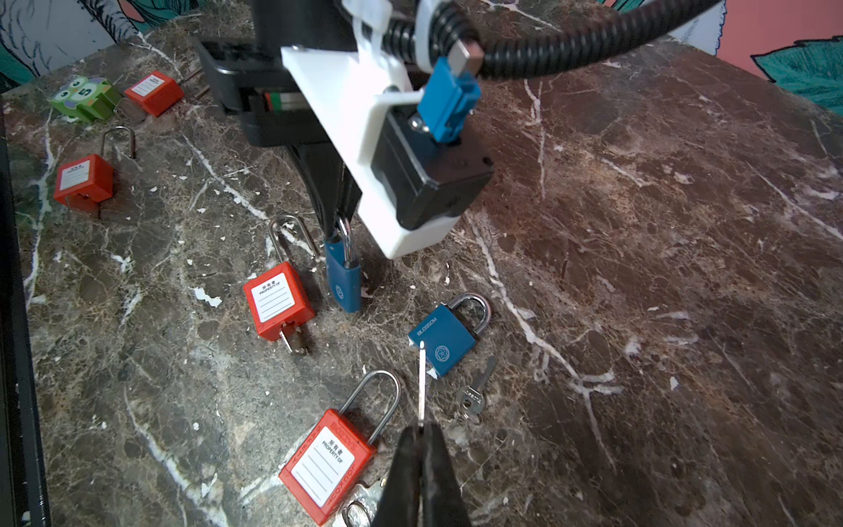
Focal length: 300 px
Question: If the aim is to nudge the red padlock located at <86, 176> so it ends up nearer the blue padlock located at <340, 260>, should the gripper contact the red padlock located at <86, 176> on its left or right side from the camera's perspective?
A) left
B) right
Answer: A

Question: To wedge a folded napkin into the gap between the blue padlock located at <340, 260> and the green owl block located at <86, 99>, which side of the blue padlock located at <340, 260> should it go against, from the camera's view: right or left?
A) right
B) left
Answer: B

Question: If the camera may only move in a straight line, which of the blue padlock located at <340, 260> or the green owl block located at <86, 99> is the longer trip to bump?
A) the green owl block
B) the blue padlock
Answer: A

Question: If your eyes travel down the frame, which of the blue padlock located at <340, 260> or the green owl block located at <86, 99> is the final one they meet?
A) the blue padlock
B) the green owl block
Answer: A

